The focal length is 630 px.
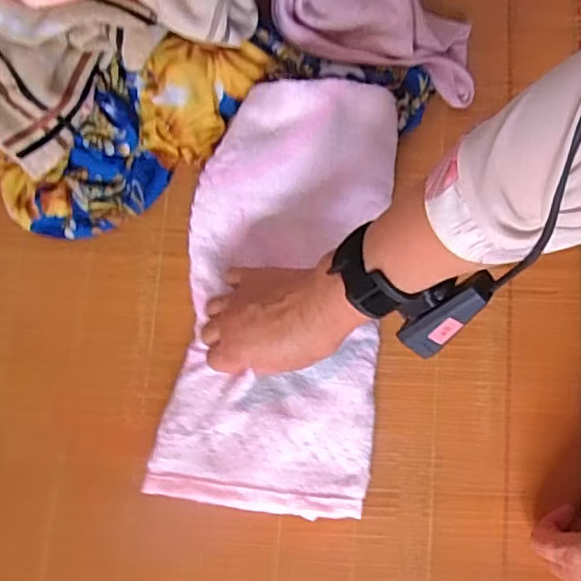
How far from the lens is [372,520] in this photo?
0.506 m

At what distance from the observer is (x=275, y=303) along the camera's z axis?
0.447 m

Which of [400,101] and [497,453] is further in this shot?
[400,101]

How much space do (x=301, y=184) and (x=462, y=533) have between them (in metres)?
0.320

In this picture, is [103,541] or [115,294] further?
[115,294]

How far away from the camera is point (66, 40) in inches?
20.61

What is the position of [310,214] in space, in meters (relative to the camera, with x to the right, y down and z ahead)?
(0.020, -0.063, 0.542)

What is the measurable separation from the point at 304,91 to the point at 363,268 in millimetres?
197

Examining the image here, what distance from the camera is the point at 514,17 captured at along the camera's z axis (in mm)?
618

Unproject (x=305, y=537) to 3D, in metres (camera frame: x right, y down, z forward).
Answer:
(0.014, 0.205, 0.508)

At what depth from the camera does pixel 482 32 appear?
2.014ft

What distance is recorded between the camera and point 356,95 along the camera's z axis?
52.5 cm

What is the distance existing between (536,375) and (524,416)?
3.7 centimetres

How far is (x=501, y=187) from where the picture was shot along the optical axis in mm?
305

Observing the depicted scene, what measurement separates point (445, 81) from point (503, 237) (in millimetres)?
315

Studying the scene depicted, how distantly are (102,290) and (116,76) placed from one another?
18.3cm

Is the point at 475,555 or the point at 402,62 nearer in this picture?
the point at 475,555

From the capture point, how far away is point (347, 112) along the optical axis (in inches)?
20.64

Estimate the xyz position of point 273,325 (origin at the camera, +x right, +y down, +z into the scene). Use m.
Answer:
(-0.010, 0.025, 0.440)

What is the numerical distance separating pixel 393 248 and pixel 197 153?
0.278 meters

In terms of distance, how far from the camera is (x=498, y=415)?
0.514 metres
